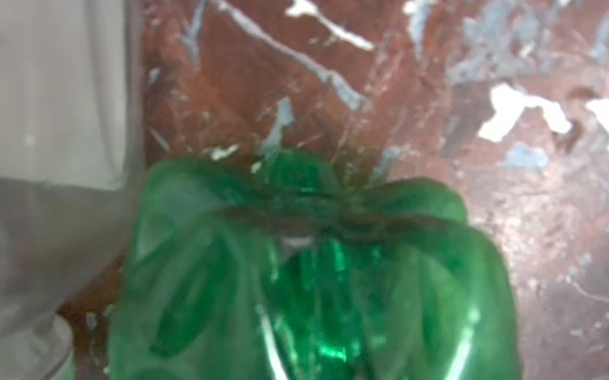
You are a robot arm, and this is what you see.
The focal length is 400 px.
Input: what depth is the point at (284, 64) at
Output: roughly 0.085 m
Input: depth from camera for the point at (192, 73)
Output: roughly 0.086 m
Input: is the point at (573, 30) further away than 0.15 m from cam
Answer yes or no.
Output: no
Input: Where along the depth axis is the point at (316, 150), counting from the camera?
Output: roughly 0.089 m
Input: Checking: how far is the point at (393, 123) from my camera right now?
Output: roughly 0.087 m
Input: Quick one: depth of the point at (503, 205)?
Output: roughly 0.090 m
Input: What distance separates the point at (183, 69) from the camera?
Output: roughly 0.086 m
